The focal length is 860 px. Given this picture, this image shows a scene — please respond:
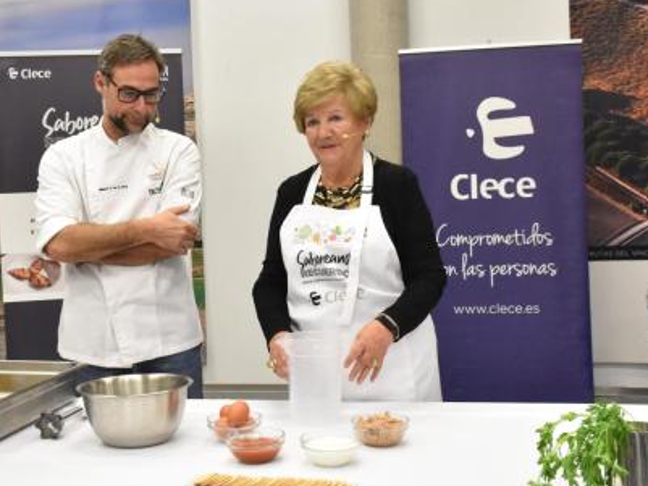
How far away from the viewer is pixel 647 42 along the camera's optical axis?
14.3 ft

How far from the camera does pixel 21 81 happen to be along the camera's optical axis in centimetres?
398

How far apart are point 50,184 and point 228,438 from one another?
1.29 metres

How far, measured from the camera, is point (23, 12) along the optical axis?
507cm

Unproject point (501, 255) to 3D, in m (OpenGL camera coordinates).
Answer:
(0.76, -0.06, -3.76)

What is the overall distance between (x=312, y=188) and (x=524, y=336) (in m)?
1.68

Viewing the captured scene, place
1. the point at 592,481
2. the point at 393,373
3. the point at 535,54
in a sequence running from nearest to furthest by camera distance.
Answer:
the point at 592,481 < the point at 393,373 < the point at 535,54

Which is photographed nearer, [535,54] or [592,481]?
[592,481]

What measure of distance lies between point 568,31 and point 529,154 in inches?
42.9

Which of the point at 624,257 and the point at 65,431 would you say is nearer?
the point at 65,431

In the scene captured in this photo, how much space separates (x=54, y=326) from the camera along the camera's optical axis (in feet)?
13.7

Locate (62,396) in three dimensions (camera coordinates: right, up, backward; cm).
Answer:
(-66, -39, -212)

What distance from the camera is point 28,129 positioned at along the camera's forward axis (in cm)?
400

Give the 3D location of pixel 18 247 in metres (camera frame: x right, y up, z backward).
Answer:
(-1.47, -0.02, -4.05)

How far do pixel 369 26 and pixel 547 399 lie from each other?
6.71 feet

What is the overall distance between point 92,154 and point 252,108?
212cm

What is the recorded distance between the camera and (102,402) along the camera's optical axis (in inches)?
69.1

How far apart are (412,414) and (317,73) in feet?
2.99

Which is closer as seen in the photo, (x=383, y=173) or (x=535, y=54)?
(x=383, y=173)

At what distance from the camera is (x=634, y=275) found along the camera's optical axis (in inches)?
176

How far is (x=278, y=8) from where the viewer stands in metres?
4.76

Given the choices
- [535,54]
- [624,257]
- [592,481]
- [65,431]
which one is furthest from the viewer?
[624,257]

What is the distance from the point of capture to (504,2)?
4.54 metres
